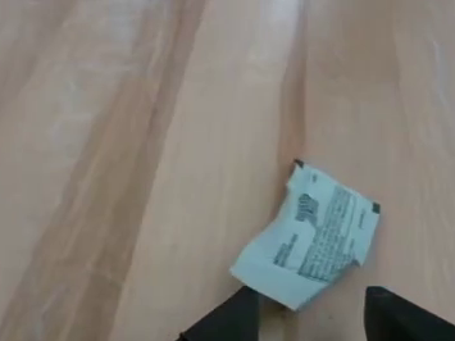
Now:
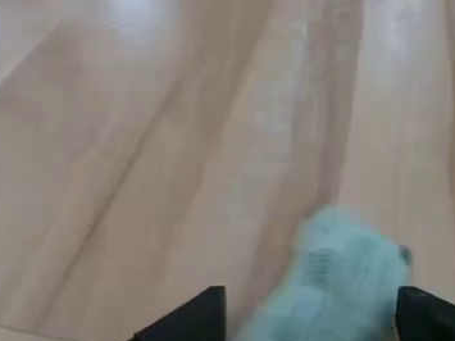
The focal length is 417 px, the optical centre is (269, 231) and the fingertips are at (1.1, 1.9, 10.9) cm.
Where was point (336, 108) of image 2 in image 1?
[183, 21]
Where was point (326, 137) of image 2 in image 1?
[170, 51]
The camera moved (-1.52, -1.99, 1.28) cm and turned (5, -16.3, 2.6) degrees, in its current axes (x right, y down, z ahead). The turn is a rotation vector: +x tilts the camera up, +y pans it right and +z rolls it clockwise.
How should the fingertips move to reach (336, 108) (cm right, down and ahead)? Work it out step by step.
In image 1: (183, 21)
Lens distortion: small
Corrected for the turn = (183, 21) rotated by (-5, 16.3, -2.6) degrees = (296, 70)
Disparity in x = 296 − 336 = -40 px
Pixels from centre = 296 − 269 = 27 px
Depth = (focal length × move right − pixels from centre × move ahead) / disparity = (417 × (-1.52) − 27 × 1.28) / (-40) = (-633.84 − 34.56) / (-40) = -668.4 / (-40) = 16.7 cm
Right of the camera = (x − centre x) × depth / focal length = (336 − 269) × 16.7 / 417 = 2.7 cm
Down from the camera = (y − centre y) × depth / focal length = (108 − 231) × 16.7 / 417 = -4.9 cm
From the fingertips = (right, down, depth) − fingertips = (2.7, -4.9, 16.7) − (1.1, 1.9, 10.9) = (1.6, -6.8, 5.8) cm
Is that point where the fingertips would close? no
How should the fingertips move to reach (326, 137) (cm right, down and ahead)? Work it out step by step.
In image 1: (170, 51)
Lens distortion: small
Corrected for the turn = (170, 51) rotated by (-5, 16.3, -2.6) degrees = (285, 99)
Disparity in x = 285 − 326 = -41 px
Pixels from centre = 285 − 269 = 16 px
Depth = (focal length × move right − pixels from centre × move ahead) / disparity = (417 × (-1.52) − 16 × 1.28) / (-41) = (-633.84 − 20.48) / (-41) = -654.32 / (-41) = 16.0 cm
Right of the camera = (x − centre x) × depth / focal length = (326 − 269) × 16.0 / 417 = 2.2 cm
Down from the camera = (y − centre y) × depth / focal length = (137 − 231) × 16.0 / 417 = -3.6 cm
From the fingertips = (right, down, depth) − fingertips = (2.2, -3.6, 16.0) − (1.1, 1.9, 10.9) = (1.1, -5.5, 5.1) cm
Is that point where the fingertips would close? no
